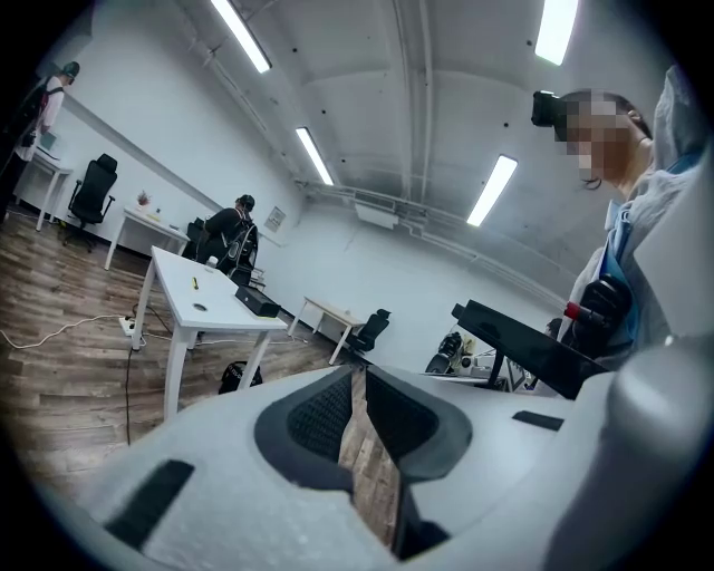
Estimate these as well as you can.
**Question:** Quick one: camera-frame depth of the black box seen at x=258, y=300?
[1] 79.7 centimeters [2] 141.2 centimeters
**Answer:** 1

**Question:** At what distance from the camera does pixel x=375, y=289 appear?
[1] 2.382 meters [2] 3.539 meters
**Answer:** 2

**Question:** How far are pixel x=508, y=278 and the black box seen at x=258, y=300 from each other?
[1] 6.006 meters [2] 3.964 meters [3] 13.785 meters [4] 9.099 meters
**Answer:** 2

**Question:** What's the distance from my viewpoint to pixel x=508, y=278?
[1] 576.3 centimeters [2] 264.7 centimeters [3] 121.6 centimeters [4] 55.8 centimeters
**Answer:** 2

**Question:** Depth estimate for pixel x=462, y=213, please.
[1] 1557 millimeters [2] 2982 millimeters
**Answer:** 2

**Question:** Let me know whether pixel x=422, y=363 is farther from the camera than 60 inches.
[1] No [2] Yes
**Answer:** 2

